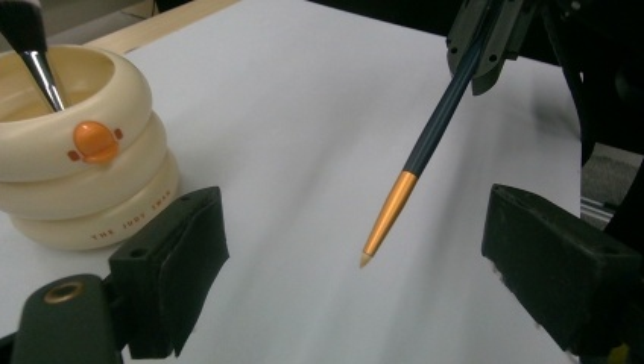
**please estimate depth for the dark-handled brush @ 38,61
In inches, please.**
I'd say 7.3 in.

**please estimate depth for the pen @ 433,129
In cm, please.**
13.3 cm from the camera.

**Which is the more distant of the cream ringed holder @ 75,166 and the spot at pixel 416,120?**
The spot at pixel 416,120 is the more distant one.

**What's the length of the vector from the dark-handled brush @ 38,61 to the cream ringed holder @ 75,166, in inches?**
The distance is about 2.9 in.

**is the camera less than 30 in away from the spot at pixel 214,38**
yes

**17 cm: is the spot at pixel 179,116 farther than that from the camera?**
yes

